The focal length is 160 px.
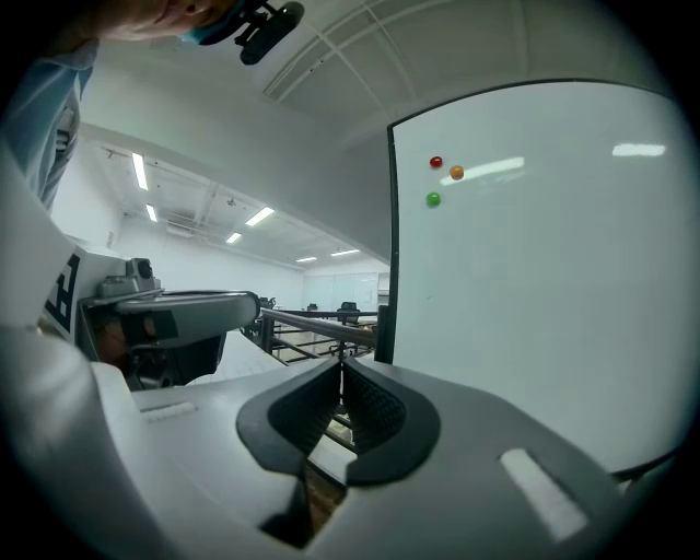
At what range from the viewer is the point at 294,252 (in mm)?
5555

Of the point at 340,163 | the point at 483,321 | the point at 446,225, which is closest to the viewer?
the point at 483,321

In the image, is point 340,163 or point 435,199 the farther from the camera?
point 340,163

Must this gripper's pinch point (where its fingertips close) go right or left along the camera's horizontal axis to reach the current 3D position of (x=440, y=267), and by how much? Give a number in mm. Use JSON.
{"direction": "right", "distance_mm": 177}

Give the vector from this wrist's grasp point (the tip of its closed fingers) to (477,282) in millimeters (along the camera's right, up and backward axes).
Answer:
(224, 45, -133)

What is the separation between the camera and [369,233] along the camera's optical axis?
112.50 inches

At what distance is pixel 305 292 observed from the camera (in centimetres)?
569.5

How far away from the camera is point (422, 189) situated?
329 millimetres

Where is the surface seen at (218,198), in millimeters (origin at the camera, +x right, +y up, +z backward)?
(-3293, 1997, -3286)

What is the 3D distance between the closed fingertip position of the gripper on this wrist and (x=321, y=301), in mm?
5520

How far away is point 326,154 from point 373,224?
1.41m

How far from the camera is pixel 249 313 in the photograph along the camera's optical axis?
114 mm

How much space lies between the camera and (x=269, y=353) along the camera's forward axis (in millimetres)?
1383

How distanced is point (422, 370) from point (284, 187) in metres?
2.15

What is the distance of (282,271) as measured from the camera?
18.616 ft

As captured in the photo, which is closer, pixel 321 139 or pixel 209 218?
pixel 321 139

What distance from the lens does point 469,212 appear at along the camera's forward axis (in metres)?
0.26

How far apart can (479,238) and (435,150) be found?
249mm

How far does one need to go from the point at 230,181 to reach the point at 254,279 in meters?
4.69

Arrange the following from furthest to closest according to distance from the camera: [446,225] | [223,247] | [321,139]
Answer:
1. [223,247]
2. [321,139]
3. [446,225]

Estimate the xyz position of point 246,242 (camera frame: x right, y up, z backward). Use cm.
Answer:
(-353.0, 122.7, -510.8)

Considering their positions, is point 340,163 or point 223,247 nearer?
point 340,163

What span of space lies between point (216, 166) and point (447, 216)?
6.692 feet

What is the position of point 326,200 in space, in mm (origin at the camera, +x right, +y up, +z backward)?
(-319, 1082, -2184)

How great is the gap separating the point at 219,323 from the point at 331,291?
211.90 inches

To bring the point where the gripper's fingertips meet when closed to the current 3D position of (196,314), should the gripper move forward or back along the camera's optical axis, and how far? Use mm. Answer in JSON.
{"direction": "back", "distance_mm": 24}

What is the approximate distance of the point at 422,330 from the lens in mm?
288
